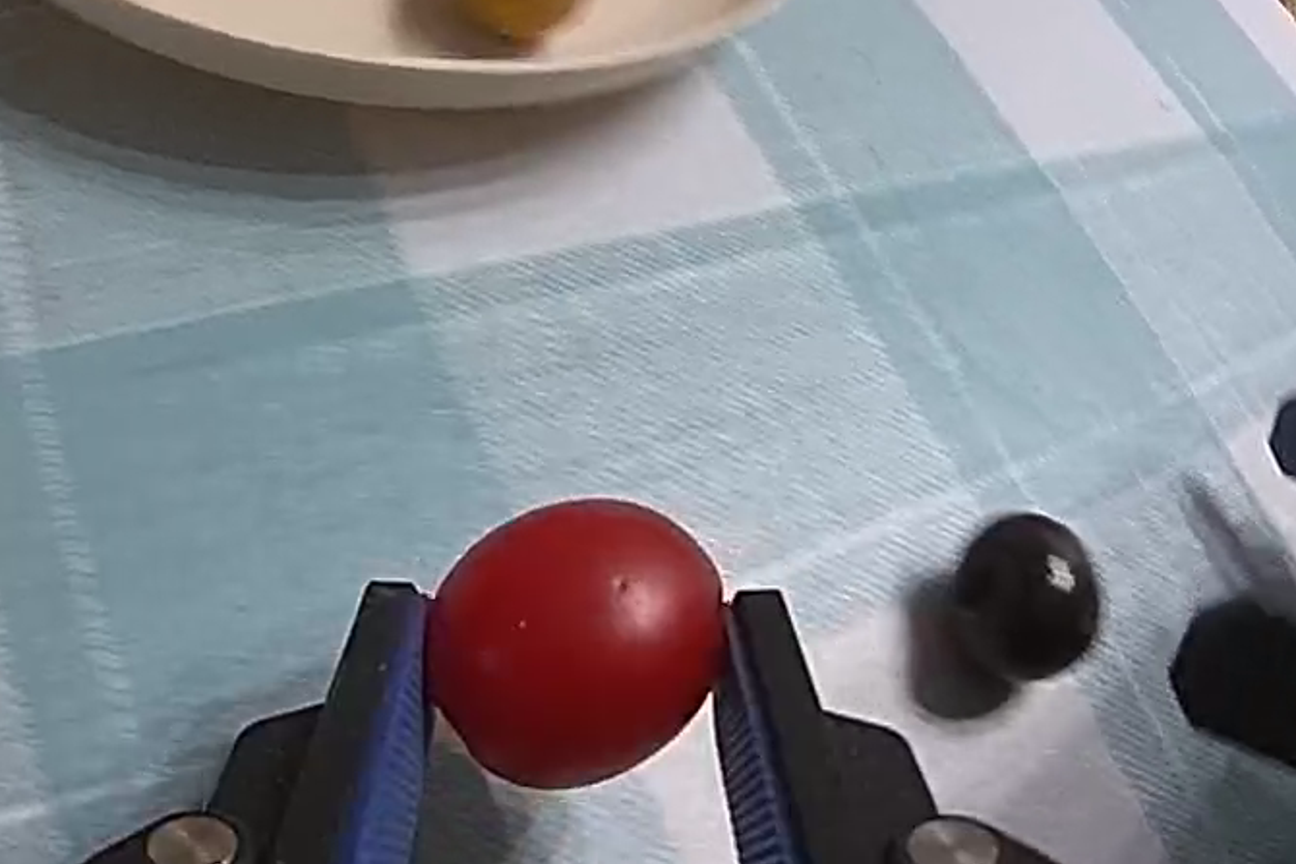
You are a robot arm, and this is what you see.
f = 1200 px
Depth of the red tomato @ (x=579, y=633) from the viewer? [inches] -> 4.5 in, roughly.
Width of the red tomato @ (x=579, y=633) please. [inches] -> It's about 1.2 in across.
